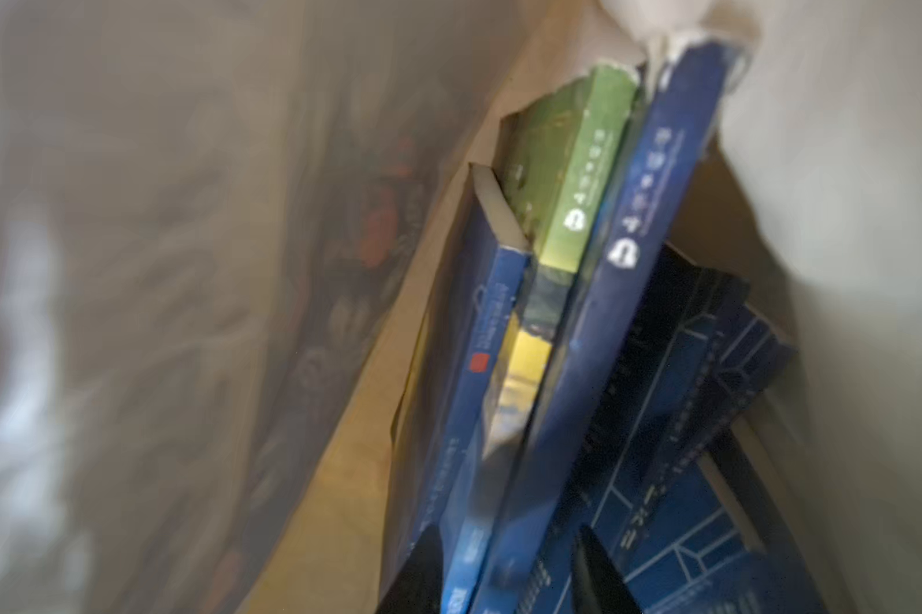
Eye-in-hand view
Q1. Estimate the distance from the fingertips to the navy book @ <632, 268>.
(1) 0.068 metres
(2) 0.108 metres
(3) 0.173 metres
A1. 1

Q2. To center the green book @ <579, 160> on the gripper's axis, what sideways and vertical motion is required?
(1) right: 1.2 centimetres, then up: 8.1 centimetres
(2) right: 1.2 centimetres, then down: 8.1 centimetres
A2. 1

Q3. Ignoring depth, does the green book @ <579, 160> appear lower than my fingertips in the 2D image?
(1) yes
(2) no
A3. 2

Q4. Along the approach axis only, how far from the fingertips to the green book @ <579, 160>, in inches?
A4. 0.5 inches

